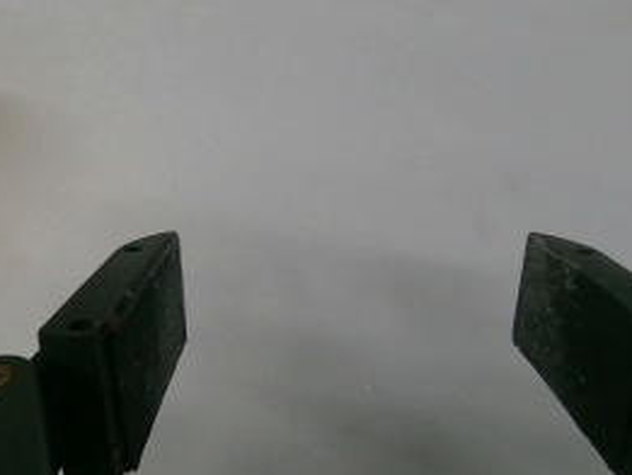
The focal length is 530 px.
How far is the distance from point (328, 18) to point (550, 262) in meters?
0.156

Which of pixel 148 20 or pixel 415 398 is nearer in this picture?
pixel 415 398

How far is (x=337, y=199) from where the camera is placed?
0.165 meters

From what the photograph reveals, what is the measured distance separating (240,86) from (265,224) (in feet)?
0.202

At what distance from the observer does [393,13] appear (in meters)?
0.214

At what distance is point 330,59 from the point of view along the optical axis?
0.200m

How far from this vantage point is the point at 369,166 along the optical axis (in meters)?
0.172

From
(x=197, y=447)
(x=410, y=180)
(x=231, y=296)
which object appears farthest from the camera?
(x=410, y=180)

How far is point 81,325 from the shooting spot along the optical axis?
2.76 inches

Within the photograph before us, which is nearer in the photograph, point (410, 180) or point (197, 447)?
point (197, 447)

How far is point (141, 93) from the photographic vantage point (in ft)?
0.628

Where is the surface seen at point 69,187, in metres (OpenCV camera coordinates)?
(-0.080, -0.016, 0.169)

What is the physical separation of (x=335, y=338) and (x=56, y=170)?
0.108 m

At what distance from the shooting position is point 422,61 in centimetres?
19.8

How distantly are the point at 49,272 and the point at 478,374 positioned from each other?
0.124m

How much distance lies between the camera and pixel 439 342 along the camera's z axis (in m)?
0.140

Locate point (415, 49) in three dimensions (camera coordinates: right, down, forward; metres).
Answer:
(0.038, -0.071, 0.202)

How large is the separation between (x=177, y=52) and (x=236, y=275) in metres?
0.102

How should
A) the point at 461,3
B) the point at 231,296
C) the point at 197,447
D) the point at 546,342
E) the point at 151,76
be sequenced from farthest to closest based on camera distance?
the point at 461,3 → the point at 151,76 → the point at 231,296 → the point at 197,447 → the point at 546,342

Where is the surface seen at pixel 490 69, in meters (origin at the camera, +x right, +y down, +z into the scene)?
(0.064, -0.062, 0.196)

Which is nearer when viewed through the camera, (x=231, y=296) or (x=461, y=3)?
(x=231, y=296)

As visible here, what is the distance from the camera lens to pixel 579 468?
12.3cm

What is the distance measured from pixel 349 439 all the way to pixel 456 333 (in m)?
0.040
